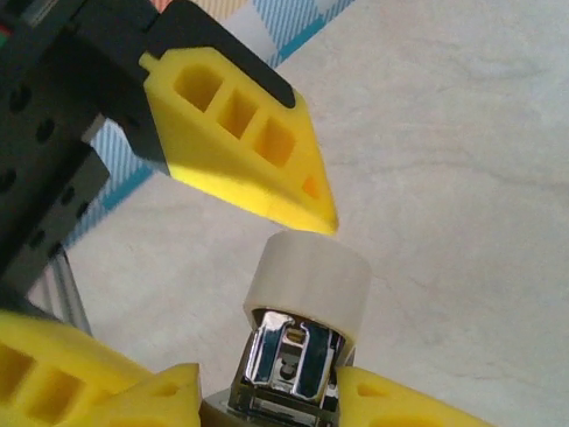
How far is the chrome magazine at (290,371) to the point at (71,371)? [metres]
0.046 m or so.
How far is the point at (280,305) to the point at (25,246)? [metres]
0.087 m or so.
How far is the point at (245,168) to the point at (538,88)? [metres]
0.372 m or so.
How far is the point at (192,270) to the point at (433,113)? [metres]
0.272 m or so.
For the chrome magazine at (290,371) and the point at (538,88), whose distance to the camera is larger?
It would be the point at (538,88).
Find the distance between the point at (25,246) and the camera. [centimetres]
Approximately 12.7 cm.
